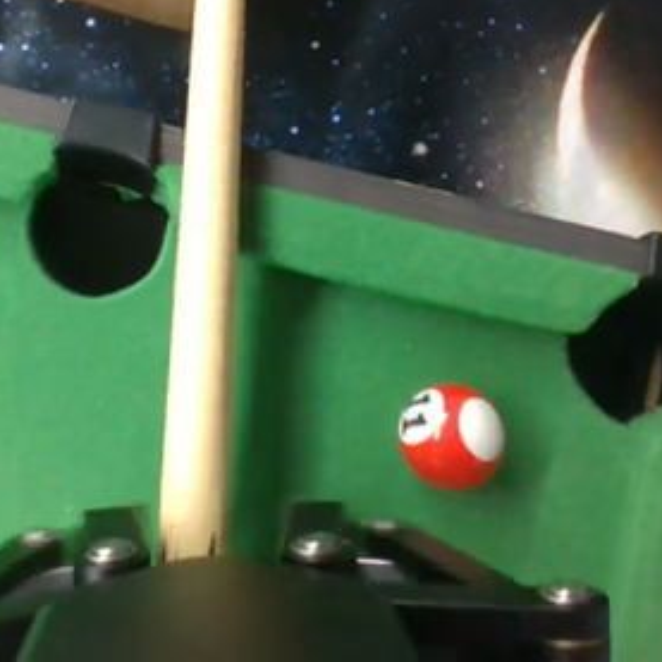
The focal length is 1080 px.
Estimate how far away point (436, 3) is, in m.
0.348
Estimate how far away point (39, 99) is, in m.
0.265
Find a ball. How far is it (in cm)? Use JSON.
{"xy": [448, 424], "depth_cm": 25.2}
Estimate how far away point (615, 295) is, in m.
0.266
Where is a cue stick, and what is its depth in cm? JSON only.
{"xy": [197, 412], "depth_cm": 21.7}
